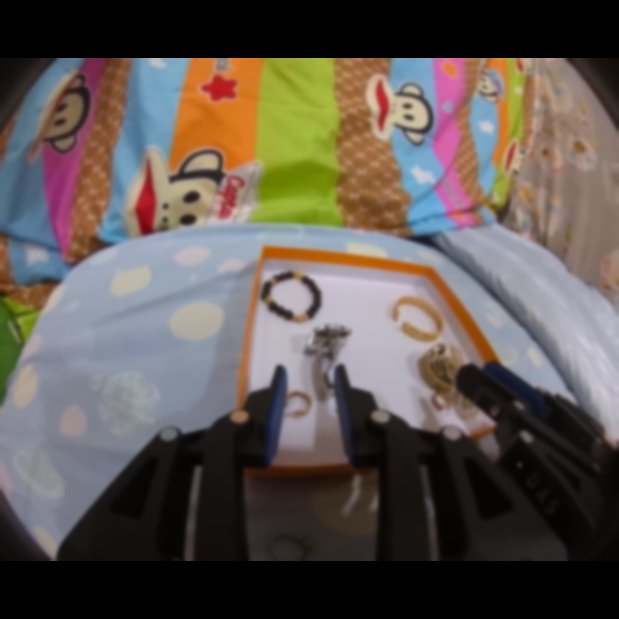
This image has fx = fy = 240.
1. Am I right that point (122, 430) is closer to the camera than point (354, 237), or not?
yes
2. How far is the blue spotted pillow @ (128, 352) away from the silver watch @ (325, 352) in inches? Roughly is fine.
around 6 inches
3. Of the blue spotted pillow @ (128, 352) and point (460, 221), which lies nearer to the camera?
the blue spotted pillow @ (128, 352)
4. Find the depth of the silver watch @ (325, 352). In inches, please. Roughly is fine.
around 7 inches
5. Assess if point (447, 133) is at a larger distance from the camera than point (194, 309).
yes
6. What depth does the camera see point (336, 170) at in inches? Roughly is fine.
around 14 inches
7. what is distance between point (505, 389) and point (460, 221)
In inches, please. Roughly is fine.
around 20 inches
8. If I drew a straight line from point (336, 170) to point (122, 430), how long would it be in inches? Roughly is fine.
around 17 inches
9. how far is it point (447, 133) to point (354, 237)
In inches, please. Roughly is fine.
around 19 inches
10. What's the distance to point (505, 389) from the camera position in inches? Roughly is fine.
around 3 inches
